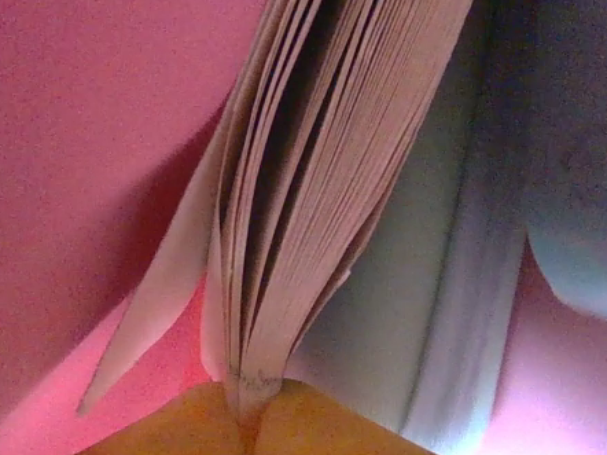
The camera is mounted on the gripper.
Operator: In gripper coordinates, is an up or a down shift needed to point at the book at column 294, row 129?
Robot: Up
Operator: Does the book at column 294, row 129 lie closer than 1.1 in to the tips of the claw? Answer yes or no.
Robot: No
